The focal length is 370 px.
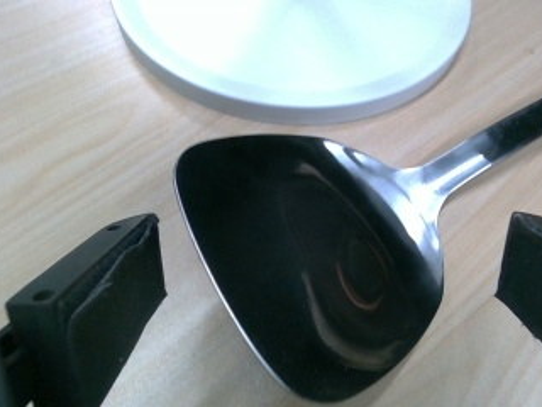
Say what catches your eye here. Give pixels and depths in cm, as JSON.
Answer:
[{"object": "shiny blade", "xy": [317, 262], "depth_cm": 14.3}]

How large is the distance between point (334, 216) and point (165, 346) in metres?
0.083

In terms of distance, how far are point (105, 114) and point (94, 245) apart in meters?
0.130

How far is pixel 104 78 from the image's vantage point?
0.194m

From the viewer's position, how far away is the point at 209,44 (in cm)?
19.0

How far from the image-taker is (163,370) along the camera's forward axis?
5.31 inches

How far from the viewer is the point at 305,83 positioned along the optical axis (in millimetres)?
180

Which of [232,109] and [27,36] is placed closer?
[232,109]

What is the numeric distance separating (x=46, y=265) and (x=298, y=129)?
12.3 cm

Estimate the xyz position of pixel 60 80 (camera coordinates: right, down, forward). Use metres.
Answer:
(-0.108, -0.063, 0.195)

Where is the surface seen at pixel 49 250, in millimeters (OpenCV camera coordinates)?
(-89, 19, 154)

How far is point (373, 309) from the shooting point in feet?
0.454

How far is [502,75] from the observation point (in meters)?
0.199

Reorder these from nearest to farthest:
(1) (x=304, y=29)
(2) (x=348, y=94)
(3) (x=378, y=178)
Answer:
(3) (x=378, y=178) < (2) (x=348, y=94) < (1) (x=304, y=29)

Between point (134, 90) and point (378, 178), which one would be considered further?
point (134, 90)

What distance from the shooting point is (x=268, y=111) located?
176 millimetres

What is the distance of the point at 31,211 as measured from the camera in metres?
0.162

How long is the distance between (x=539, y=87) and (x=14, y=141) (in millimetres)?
273
